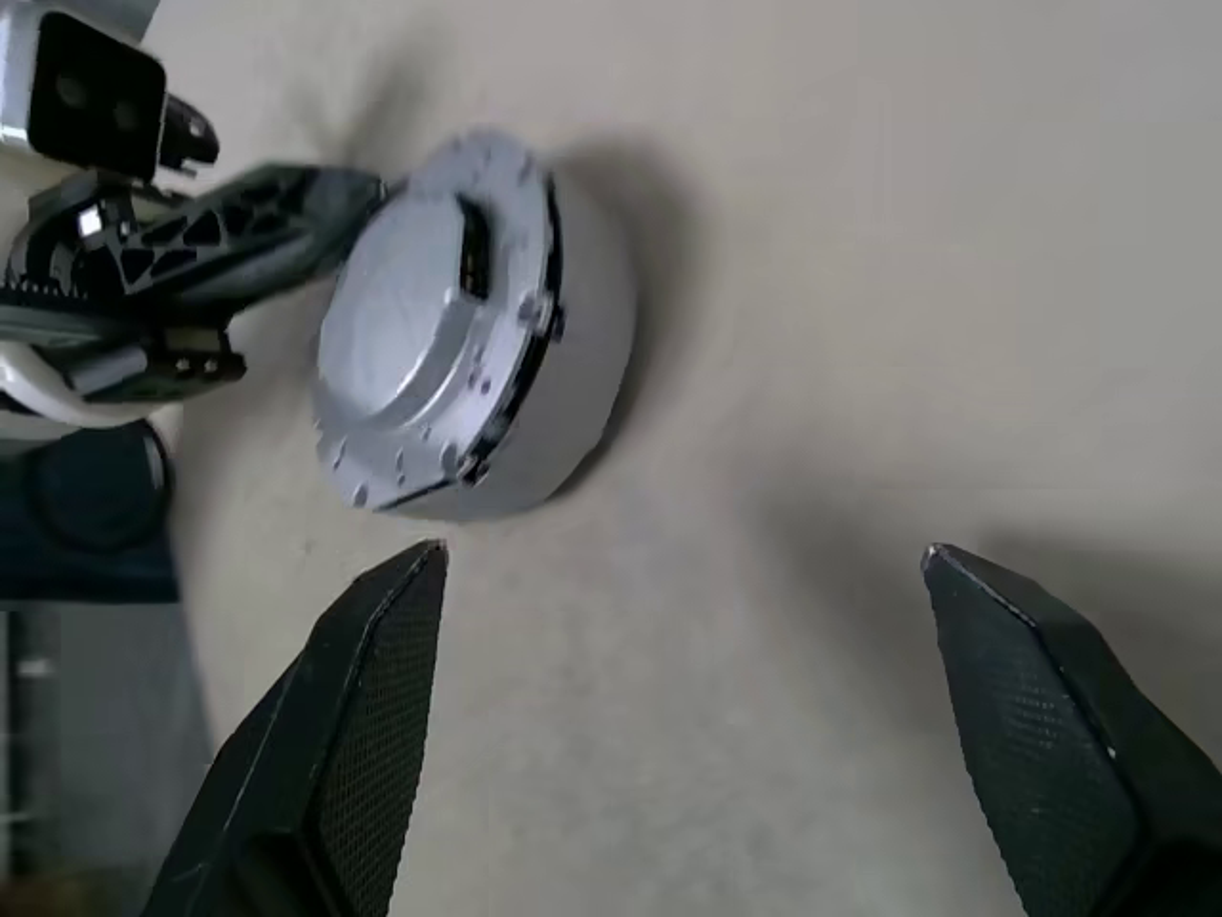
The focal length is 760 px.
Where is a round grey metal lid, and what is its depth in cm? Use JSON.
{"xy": [440, 306], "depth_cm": 13.8}
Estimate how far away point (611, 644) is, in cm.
15.1
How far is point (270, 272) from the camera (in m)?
0.190
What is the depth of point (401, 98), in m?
0.258
